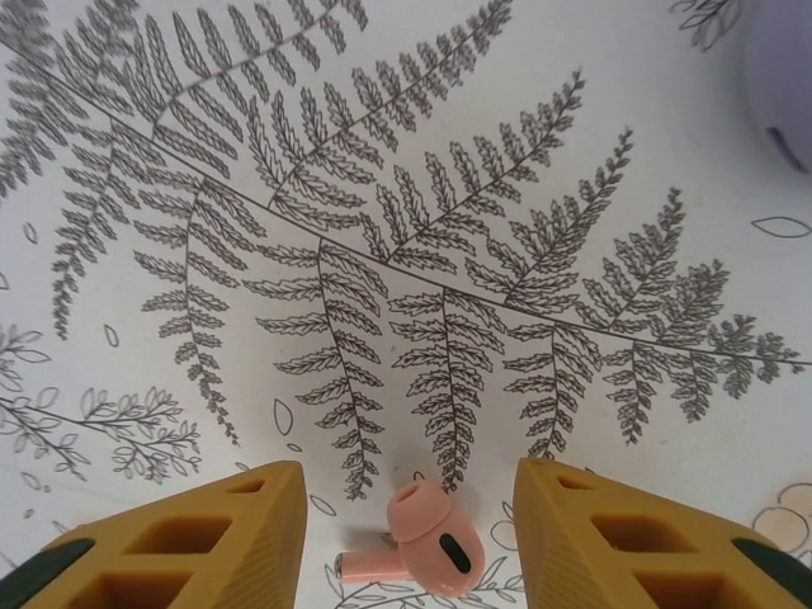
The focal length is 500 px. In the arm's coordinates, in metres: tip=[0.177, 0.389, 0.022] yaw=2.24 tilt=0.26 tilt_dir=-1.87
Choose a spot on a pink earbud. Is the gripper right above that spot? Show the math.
Pink earbud: pixel (440, 552)
Going straight down, the gripper lands at: (417, 456)
Gap right in the picture ≈ 0.006 m
Gap up in the picture ≈ -0.017 m
Picture right, in the arm's axes = (cos(yaw), sin(yaw)) = (cos(2.24), sin(2.24)) = (-0.620, 0.784)
Picture up, in the arm's axes = (-sin(yaw), cos(yaw)) = (-0.784, -0.620)
Move = gap right × picture right + gap up × picture up = 0.006 × (-0.620, 0.784) + (-0.017) × (-0.784, -0.620) = (0.010, 0.015) m
Goal = tip + move = (0.177, 0.389) + (0.010, 0.015) = (0.187, 0.404) m
Distance to move = √(0.010² + 0.015²) = 0.018 m
Lined up (within 0.02 m)? 0.018 < 0.02, so yes
